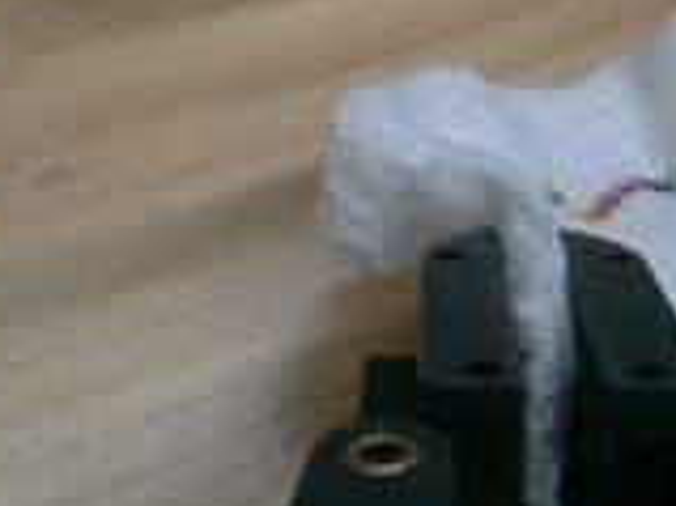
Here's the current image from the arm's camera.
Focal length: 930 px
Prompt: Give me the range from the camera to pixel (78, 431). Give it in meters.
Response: 0.116 m.

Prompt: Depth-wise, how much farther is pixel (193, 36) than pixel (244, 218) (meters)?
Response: 0.021 m.

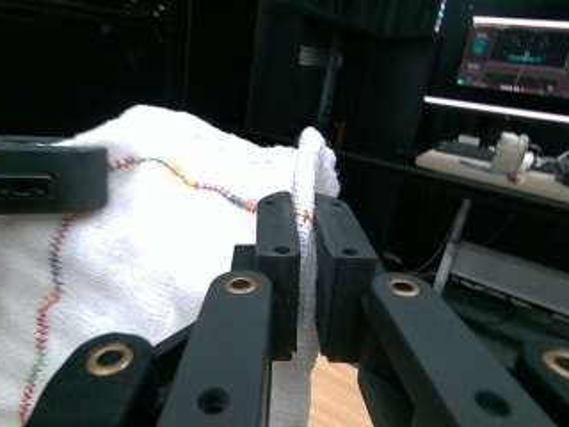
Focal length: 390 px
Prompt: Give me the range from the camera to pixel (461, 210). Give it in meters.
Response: 1.491 m.

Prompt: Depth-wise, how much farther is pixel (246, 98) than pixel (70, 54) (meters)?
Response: 0.364 m.

